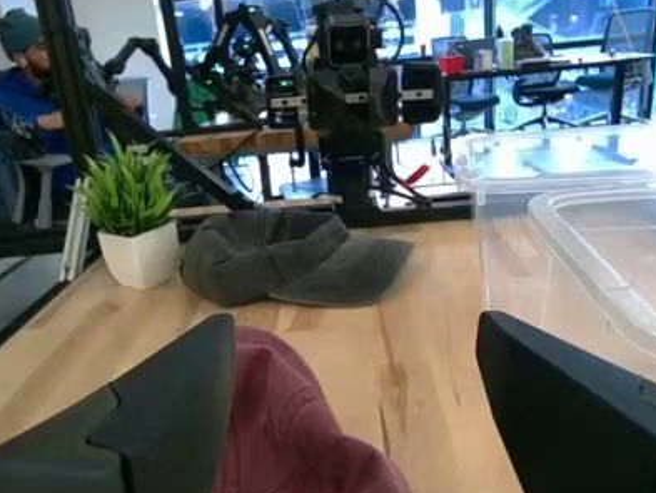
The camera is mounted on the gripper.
[request] After a 21 centimetres push forward along its pointing axis, is the end effector still shy of the maroon cap at column 292, row 437?
[reply] No.
[request] Align with the maroon cap at column 292, row 437: left or right?
[reply] Left.
